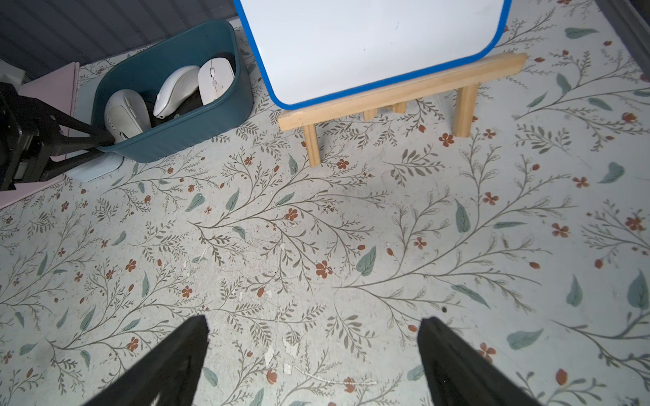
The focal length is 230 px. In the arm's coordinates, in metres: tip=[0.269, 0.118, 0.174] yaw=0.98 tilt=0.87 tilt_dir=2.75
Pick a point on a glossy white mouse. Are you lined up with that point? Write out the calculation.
Glossy white mouse: at (127, 121)
Going straight down, the gripper lands at: (351, 309)
Gap right in the picture ≈ -0.307 m
Gap up in the picture ≈ 0.231 m
Picture right, in the arm's axes = (cos(yaw), sin(yaw)) = (cos(0.98), sin(0.98)) = (0.557, 0.830)
Picture up, in the arm's axes = (-sin(yaw), cos(yaw)) = (-0.830, 0.557)
Move = gap right × picture right + gap up × picture up = -0.307 × (0.557, 0.830) + 0.231 × (-0.830, 0.557) = (-0.363, -0.126) m
Goal = tip + move = (0.269, 0.118) + (-0.363, -0.126) = (-0.094, -0.008) m
Distance to move = √((-0.363)² + (-0.126)²) = 0.384 m
Lined up (within 0.02 m)? 0.384 ≥ 0.02, so no
